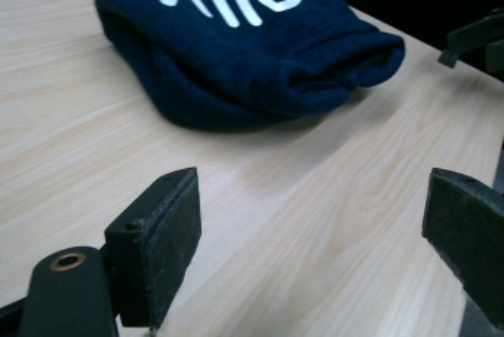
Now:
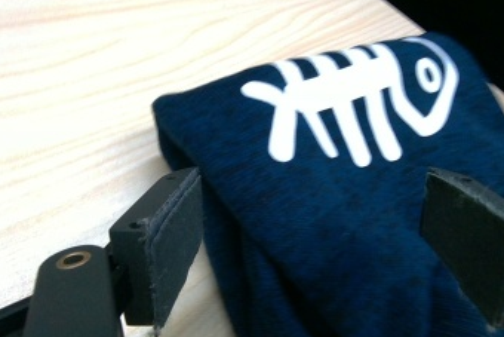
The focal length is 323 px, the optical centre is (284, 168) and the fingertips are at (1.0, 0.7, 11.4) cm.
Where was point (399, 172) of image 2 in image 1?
[262, 33]
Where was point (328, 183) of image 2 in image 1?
[210, 31]
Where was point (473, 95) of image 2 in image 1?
out of view
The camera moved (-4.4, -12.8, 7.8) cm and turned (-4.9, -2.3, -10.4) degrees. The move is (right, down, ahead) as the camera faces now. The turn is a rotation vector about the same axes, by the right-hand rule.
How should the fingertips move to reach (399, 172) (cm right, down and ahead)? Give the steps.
Match in image 1: (262, 33)
Lens distortion: small
With the camera's turn undone = (262, 33) rotated by (4.9, 2.3, 10.4) degrees = (303, -1)
Disparity in y = -1 - 172 = -173 px
Pixels from centre = -1 - 168 = -169 px
Depth = (focal length * move down - pixels from centre * move ahead) / disparity = (323 * (-12.8) - (-169) * 7.8) / (-173) = (-4134.4 - (-1318.2)) / (-173) = -2816.2 / (-173) = 16.3 cm
Right of the camera = (x - centre x) * depth / focal length = (399 - 284) * 16.3 / 323 = 5.8 cm
Down from the camera = (y - centre y) * depth / focal length = (172 - 168) * 16.3 / 323 = 0.2 cm
Offset = (right, down, depth) - fingertips = (5.8, 0.2, 16.3) - (1.0, 0.7, 11.4) = (4.8, -0.5, 4.9) cm
Between the fingers? no
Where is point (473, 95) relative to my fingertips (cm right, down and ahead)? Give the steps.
Match in image 1: out of view, so can't triangulate
Depth ~ 20.0 cm
Right of the camera = (x - centre x) * depth / focal length = (473 - 284) * 20.0 / 323 = 11.7 cm
Down from the camera = (y - centre y) * depth / focal length = (95 - 168) * 20.0 / 323 = -4.5 cm
Offset = (right, down, depth) - fingertips = (11.7, -4.5, 20.0) - (1.0, 0.7, 11.4) = (10.7, -5.2, 8.6) cm
Between the fingers? no
